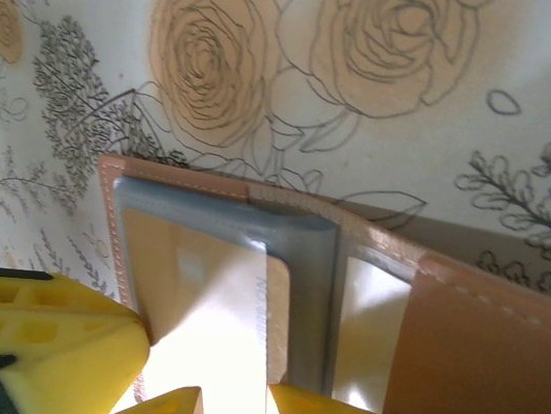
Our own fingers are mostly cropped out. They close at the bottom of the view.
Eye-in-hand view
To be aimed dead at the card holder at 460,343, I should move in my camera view up.
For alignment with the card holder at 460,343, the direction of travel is right.
